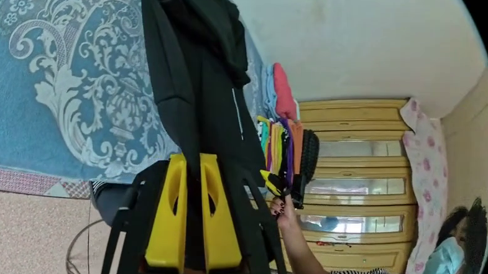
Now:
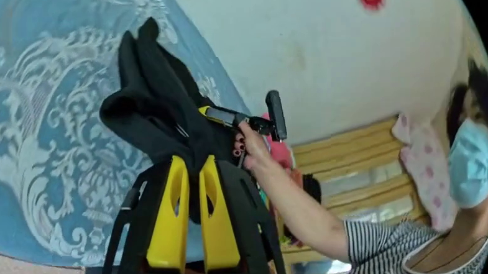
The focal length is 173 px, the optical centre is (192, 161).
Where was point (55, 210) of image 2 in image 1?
[87, 126]
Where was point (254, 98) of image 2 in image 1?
[267, 46]
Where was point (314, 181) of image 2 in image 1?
[314, 139]
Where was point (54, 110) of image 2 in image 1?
[84, 43]
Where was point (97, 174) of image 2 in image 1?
[121, 98]
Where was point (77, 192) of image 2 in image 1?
[105, 112]
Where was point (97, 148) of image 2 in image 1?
[122, 76]
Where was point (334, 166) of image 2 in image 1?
[337, 129]
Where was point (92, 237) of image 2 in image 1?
[117, 150]
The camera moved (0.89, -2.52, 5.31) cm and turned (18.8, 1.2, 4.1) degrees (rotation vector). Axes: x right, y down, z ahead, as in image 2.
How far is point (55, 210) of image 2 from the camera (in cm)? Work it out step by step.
Same point in image 1: (87, 126)
Lens distortion: too large to triangulate
Estimated depth ≈ 16.5 cm
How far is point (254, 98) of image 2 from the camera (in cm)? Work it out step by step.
Same point in image 1: (267, 46)
Lens distortion: too large to triangulate
Estimated depth ≈ 126.4 cm
